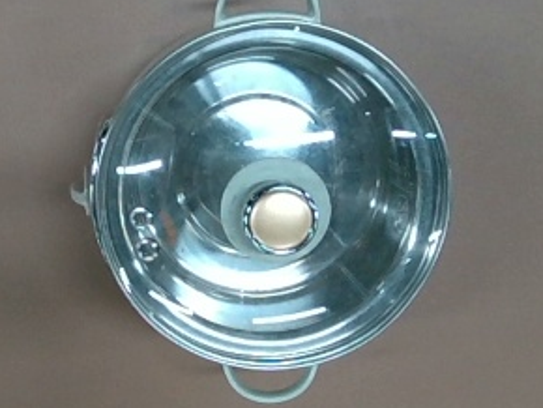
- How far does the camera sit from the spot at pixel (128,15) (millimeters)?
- Approx. 583 mm
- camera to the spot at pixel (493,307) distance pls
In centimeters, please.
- Approx. 67 cm
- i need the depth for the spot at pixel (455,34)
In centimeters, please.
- Approx. 62 cm
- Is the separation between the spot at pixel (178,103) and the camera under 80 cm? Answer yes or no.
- Yes
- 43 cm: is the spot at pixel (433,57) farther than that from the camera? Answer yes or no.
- Yes
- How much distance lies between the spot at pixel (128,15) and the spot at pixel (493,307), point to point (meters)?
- Approx. 0.41 m
